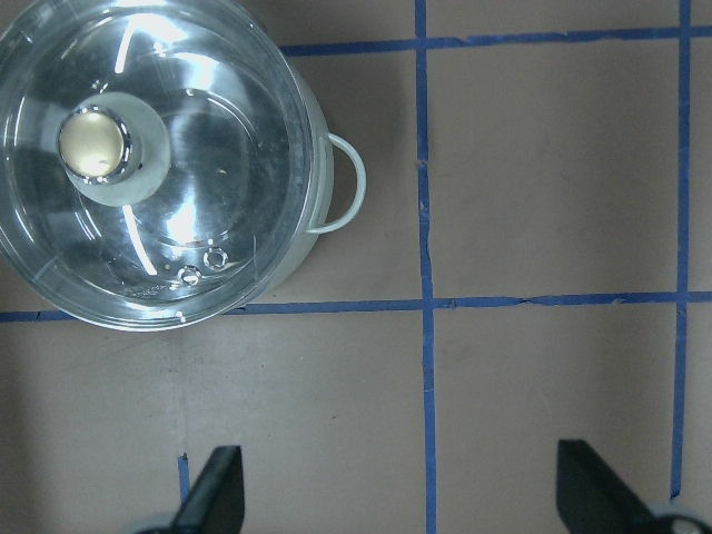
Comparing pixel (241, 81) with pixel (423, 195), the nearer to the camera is pixel (241, 81).
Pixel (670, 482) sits 19.0 inches from the camera.
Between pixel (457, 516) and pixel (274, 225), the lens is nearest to pixel (274, 225).
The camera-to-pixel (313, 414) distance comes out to 19.4 inches.
